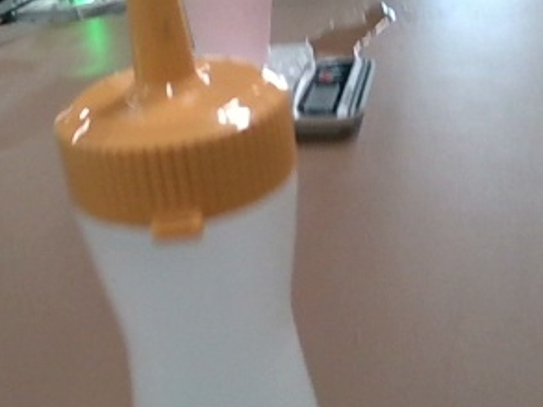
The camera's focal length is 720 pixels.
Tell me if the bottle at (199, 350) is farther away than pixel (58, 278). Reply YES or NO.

NO

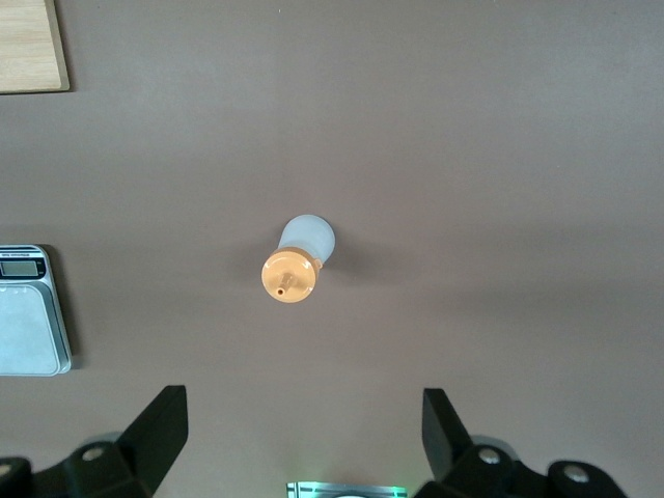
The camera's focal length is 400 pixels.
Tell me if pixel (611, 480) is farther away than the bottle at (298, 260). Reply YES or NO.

NO

